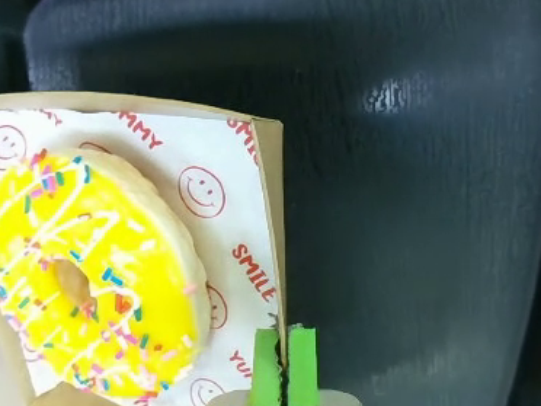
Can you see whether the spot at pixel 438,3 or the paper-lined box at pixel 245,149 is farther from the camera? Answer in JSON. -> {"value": "spot at pixel 438,3"}
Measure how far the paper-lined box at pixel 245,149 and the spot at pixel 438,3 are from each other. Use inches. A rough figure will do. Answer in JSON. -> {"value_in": 5}
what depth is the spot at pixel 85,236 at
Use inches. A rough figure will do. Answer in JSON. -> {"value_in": 6}
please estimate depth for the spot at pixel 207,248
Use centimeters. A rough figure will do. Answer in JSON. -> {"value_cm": 15}
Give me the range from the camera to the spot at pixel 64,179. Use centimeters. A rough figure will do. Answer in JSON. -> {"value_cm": 14}
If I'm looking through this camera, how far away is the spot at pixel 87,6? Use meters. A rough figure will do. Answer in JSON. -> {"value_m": 0.22}
